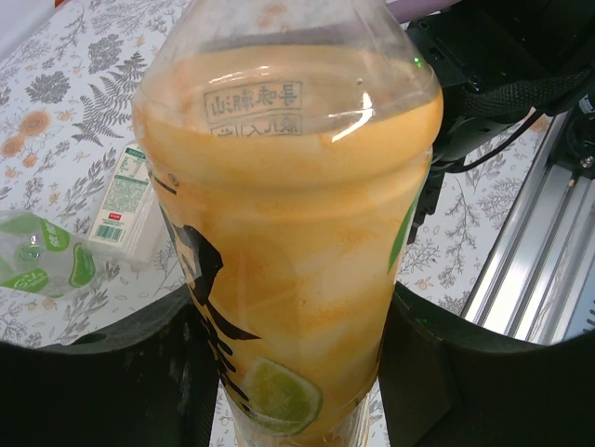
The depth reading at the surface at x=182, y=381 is 90 mm.
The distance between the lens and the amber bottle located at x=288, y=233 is 71 mm.
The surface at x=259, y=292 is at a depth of 80 mm.
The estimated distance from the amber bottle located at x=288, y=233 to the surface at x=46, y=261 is 331 mm.
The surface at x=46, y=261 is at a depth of 318 mm.
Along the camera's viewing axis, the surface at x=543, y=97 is 159 mm out.
